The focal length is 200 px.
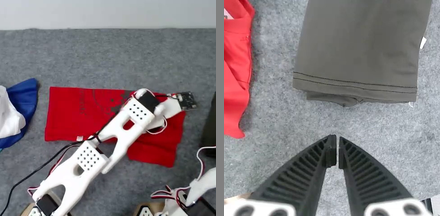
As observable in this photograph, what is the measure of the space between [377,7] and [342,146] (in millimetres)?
197

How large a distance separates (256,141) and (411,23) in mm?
245

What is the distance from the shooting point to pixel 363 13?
0.813ft

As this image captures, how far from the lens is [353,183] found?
0.09 meters

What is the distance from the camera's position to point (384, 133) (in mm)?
294

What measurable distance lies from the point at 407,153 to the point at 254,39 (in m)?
0.26

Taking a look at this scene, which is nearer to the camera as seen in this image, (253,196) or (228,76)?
(253,196)

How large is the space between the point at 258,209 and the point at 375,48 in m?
0.22

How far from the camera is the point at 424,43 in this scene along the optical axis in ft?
0.84

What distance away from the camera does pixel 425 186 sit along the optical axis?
31.5 cm

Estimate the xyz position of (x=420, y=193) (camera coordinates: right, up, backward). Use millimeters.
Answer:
(142, -138, -315)

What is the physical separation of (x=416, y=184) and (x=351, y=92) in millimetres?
190

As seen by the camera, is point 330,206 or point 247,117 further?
point 330,206

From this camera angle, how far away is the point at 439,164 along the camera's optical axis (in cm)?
31.2

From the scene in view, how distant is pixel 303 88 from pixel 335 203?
0.574 feet

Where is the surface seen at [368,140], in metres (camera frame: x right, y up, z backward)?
(0.053, -0.048, -0.292)

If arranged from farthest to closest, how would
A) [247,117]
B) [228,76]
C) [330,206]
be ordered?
[330,206] > [247,117] > [228,76]

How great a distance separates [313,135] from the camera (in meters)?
0.28

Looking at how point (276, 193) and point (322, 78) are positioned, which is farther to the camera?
point (322, 78)

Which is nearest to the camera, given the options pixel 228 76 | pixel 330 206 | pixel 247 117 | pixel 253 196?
pixel 253 196

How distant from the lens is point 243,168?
27.5 cm

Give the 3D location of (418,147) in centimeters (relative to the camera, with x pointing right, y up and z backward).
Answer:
(13.3, -6.2, -30.4)

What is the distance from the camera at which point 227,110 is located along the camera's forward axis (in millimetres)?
251
